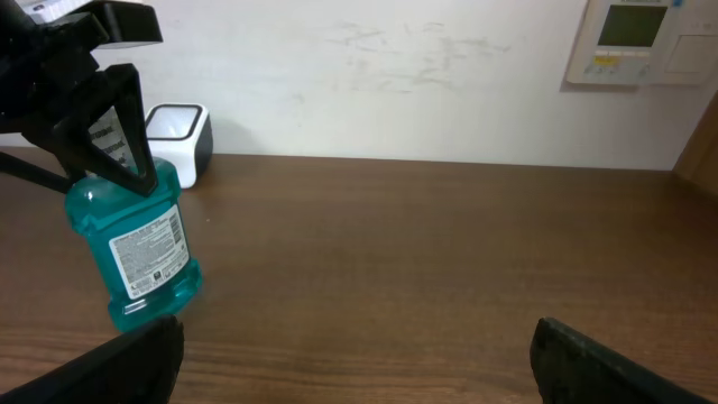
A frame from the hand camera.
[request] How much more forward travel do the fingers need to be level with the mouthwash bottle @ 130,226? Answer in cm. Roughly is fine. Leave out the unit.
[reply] 15
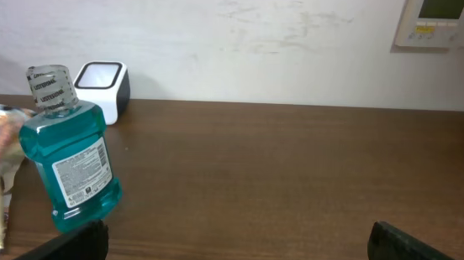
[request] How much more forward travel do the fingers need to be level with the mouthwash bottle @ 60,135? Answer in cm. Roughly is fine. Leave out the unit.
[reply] 15
